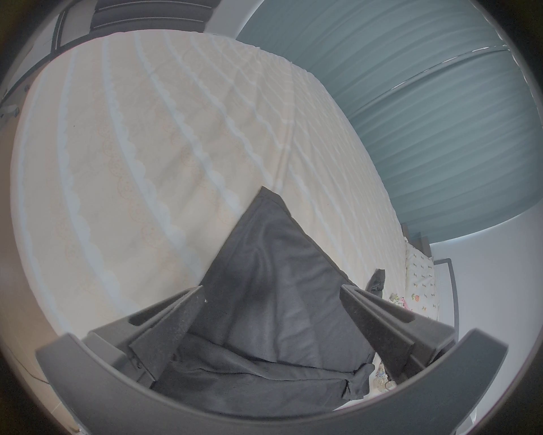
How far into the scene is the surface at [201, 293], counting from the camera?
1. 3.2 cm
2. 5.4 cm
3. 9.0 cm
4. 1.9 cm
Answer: 3.
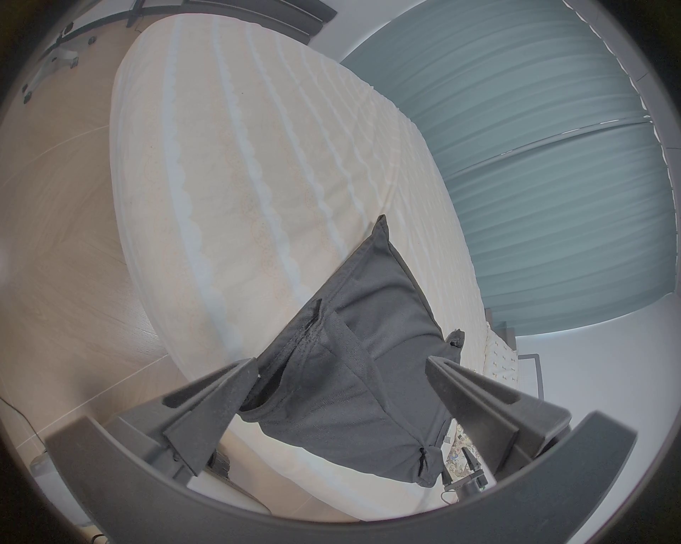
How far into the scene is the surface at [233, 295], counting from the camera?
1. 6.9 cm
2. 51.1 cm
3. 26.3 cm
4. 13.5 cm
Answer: 4.
